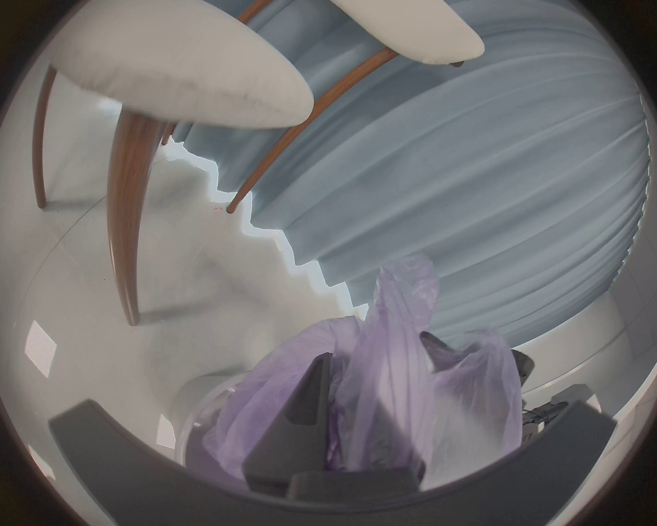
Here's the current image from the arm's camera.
Tell me how far into the scene the spot at (x=402, y=245) sits, measured from the camera. -> 57.3 centimeters
Which would the camera see as farther away: the spot at (x=342, y=277) or the spot at (x=315, y=157)? -> the spot at (x=342, y=277)
When you look at this photo, can you tell me which of the two, the spot at (x=240, y=205) or the spot at (x=231, y=366), is positioned farther away from the camera that took it? -> the spot at (x=240, y=205)
Which of the two, the spot at (x=431, y=143) or the spot at (x=191, y=363), is further from the camera? -> the spot at (x=431, y=143)
Straight-line distance, the spot at (x=231, y=366) to the spot at (x=240, y=205)? -> 51.3 centimeters
